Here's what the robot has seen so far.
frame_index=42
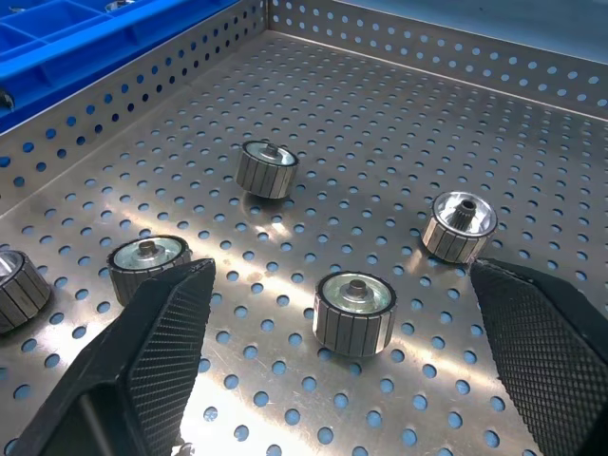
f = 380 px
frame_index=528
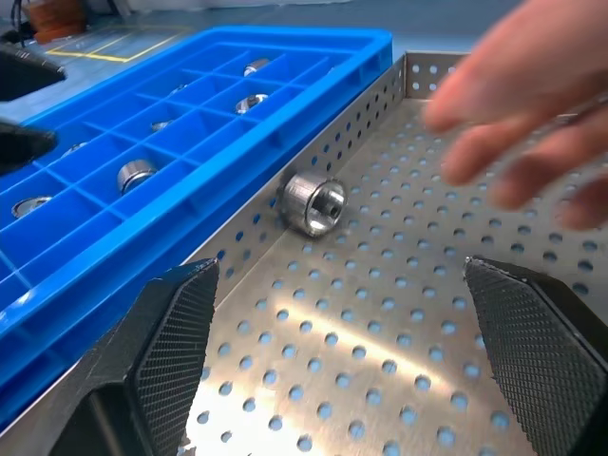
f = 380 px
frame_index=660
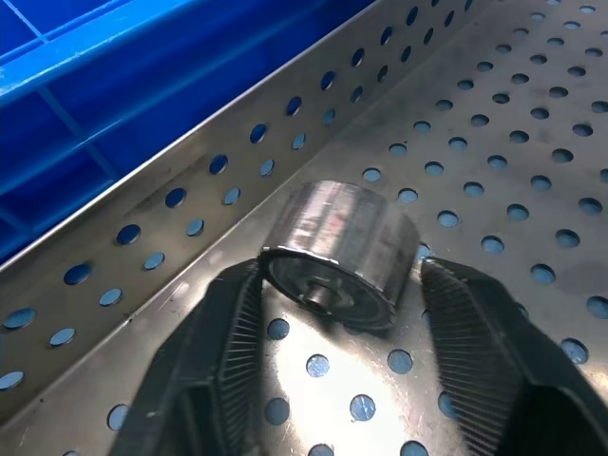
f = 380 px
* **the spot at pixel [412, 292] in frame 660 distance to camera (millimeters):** 109
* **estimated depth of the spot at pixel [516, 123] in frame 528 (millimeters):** 137
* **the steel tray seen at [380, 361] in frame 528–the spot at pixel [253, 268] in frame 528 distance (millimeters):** 98
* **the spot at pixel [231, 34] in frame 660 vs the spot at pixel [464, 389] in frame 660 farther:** spot at pixel [231, 34] in frame 660
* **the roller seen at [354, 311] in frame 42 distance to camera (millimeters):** 163
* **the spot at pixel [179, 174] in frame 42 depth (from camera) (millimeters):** 267
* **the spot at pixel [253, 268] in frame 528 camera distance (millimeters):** 238
